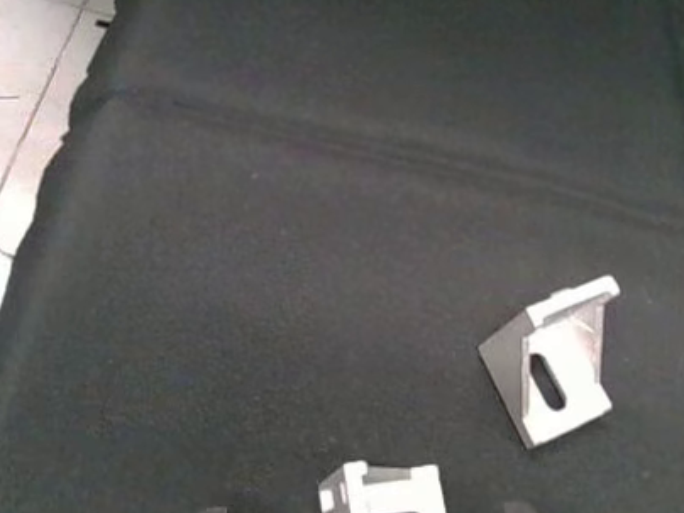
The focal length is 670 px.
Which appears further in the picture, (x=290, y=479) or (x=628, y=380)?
(x=628, y=380)

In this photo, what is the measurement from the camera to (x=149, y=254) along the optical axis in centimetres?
22.8

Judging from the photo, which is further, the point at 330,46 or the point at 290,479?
the point at 330,46

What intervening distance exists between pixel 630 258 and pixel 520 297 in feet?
0.179

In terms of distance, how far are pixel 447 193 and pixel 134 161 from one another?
119mm

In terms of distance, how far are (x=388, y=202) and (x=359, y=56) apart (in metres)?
0.069

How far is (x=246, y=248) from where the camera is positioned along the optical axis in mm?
237

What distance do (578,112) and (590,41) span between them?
44 mm

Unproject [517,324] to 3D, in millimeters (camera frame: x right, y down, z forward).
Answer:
(55, 21, 210)

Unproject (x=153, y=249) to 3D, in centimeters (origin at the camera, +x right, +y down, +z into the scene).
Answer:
(-6.5, -0.2, 22.9)

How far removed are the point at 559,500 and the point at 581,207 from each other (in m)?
0.119

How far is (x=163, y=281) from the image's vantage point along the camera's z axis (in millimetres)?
225

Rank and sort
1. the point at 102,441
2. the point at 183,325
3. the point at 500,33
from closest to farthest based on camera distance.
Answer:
the point at 102,441, the point at 183,325, the point at 500,33

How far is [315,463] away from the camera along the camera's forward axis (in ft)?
0.689

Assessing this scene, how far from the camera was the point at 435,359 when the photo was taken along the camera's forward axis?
23.4 cm

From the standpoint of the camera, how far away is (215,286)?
22.8 cm

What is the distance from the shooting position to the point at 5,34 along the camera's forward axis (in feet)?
3.214

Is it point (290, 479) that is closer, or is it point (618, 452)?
point (290, 479)

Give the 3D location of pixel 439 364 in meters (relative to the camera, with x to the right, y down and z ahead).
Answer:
(0.034, 0.038, 0.234)

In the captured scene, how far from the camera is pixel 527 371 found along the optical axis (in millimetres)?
218

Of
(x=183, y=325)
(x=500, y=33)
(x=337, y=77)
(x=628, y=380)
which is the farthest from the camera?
(x=500, y=33)

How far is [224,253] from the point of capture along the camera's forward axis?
0.234 meters

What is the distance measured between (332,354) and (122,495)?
81 mm
